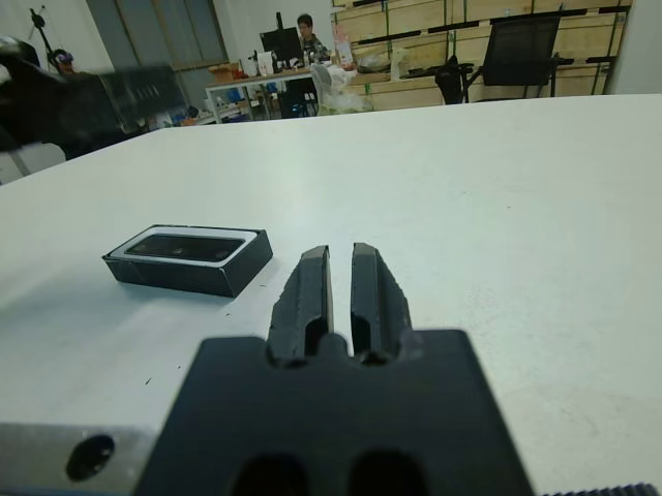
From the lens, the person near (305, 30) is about 3.44 m away.
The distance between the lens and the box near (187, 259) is 0.19 m.
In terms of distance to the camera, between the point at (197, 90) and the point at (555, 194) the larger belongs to the point at (197, 90).
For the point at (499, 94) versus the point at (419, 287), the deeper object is the point at (499, 94).
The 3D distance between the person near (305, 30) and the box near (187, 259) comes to 4.20 m.
